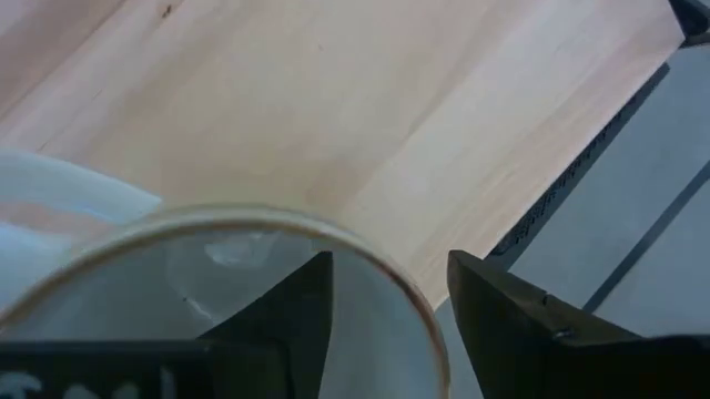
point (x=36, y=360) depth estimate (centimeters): 3.5
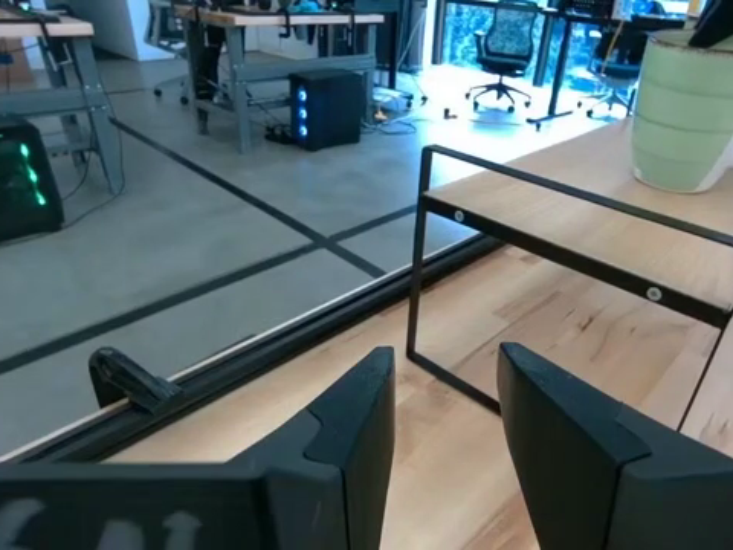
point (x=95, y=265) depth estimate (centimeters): 225.4
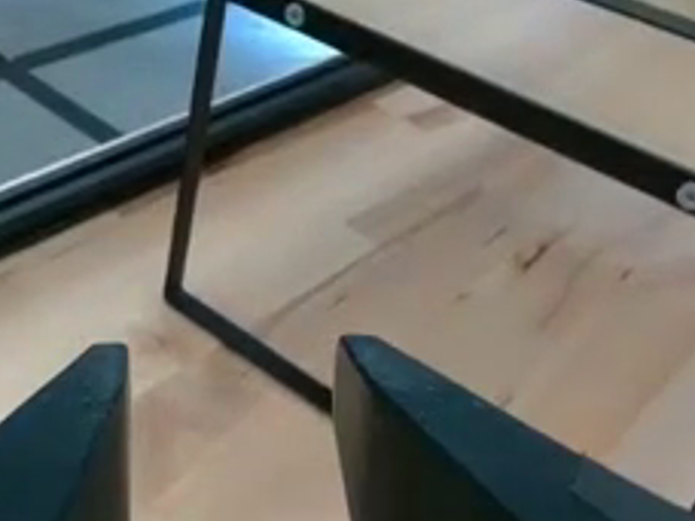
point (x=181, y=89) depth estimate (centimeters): 240.1
